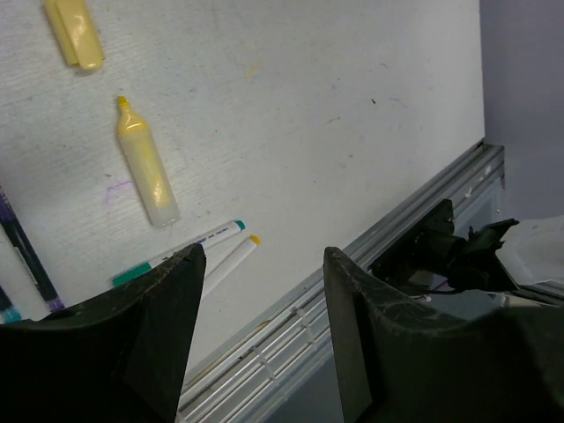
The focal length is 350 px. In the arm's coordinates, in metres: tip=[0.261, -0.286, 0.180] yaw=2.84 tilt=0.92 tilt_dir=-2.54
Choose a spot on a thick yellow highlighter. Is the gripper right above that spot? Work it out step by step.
Thick yellow highlighter: at (134, 131)
Spot straight below the gripper: (141, 203)
Gap right in the picture ≈ -0.005 m
Gap up in the picture ≈ 0.055 m
Picture right, in the arm's axes = (cos(yaw), sin(yaw)) = (cos(2.84), sin(2.84)) = (-0.955, 0.297)
Picture up, in the arm's axes = (-sin(yaw), cos(yaw)) = (-0.297, -0.955)
Move = gap right × picture right + gap up × picture up = -0.005 × (-0.955, 0.297) + 0.055 × (-0.297, -0.955) = (-0.012, -0.054) m
New position = tip + move = (0.261, -0.286) + (-0.012, -0.054) = (0.249, -0.340) m
Distance to move = √((-0.012)² + (-0.054)²) = 0.055 m
Lined up (within 0.02 m)? 0.055 ≥ 0.02, so no
